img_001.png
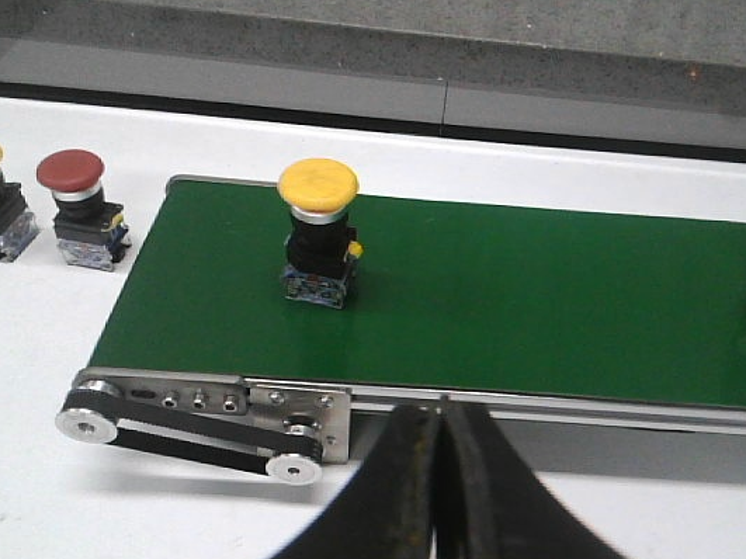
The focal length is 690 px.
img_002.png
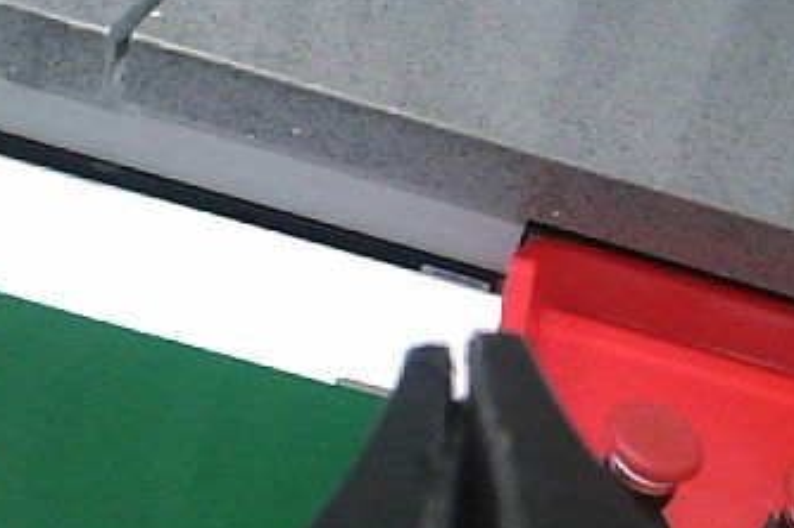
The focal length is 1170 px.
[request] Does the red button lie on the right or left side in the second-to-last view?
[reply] Left.
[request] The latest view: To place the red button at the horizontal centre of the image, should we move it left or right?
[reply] Left.
